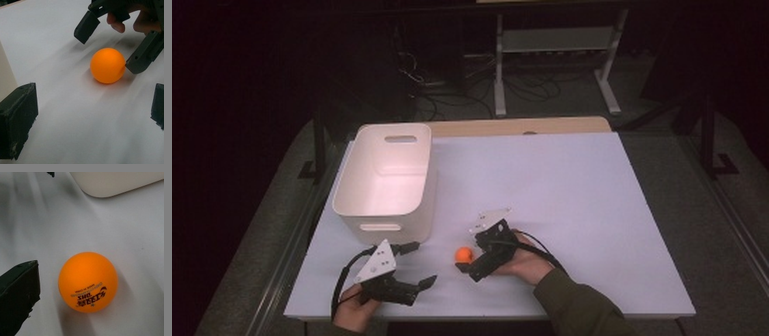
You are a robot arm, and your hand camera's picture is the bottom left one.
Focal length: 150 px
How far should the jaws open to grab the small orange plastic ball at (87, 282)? Somewhere near 3.8 cm.
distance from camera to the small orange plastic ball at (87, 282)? Its depth is about 8.4 cm.
